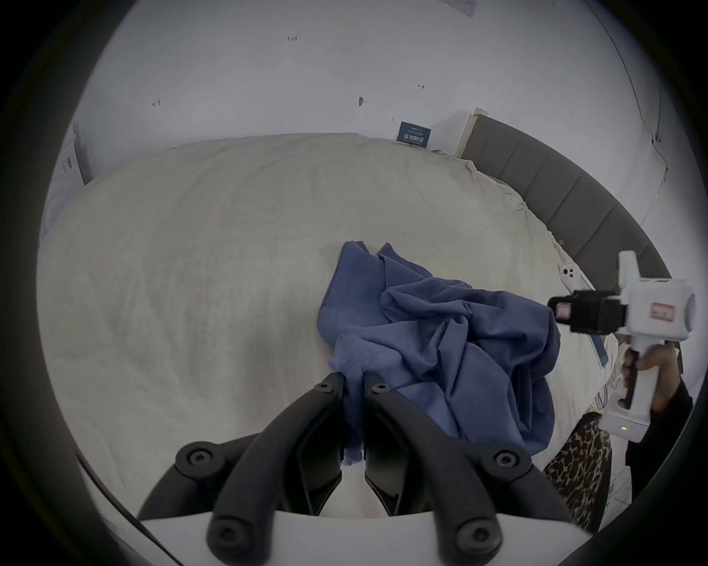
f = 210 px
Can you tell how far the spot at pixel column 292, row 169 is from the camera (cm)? 43.0 cm
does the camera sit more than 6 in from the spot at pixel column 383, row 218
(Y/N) Y
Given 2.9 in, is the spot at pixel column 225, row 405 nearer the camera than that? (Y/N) N
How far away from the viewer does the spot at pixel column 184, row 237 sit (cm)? 24.7 cm
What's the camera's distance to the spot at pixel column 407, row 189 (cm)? 45.8 cm
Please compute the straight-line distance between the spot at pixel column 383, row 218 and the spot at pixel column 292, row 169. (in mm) 260 mm
